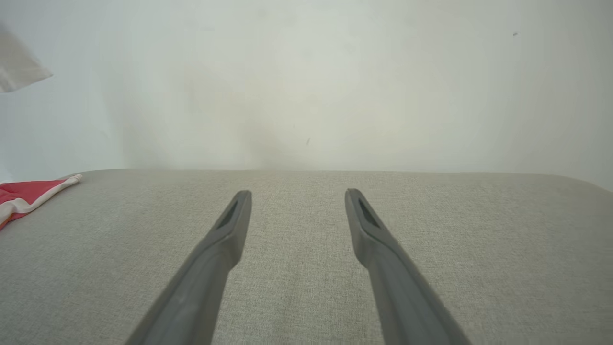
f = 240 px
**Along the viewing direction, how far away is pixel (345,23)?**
Maybe 42.3 centimeters.

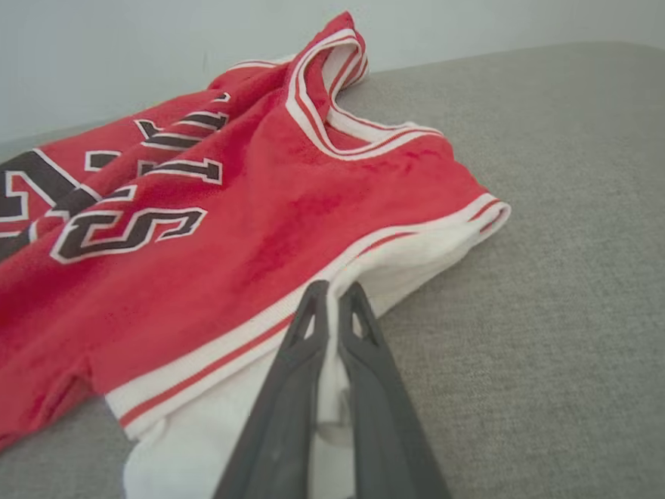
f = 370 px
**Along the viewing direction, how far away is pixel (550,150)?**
Maybe 20.3 centimeters.

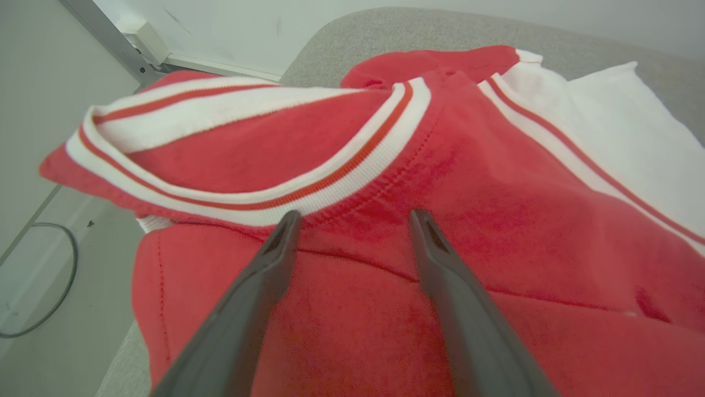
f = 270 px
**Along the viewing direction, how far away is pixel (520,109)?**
Maybe 14.2 centimeters.

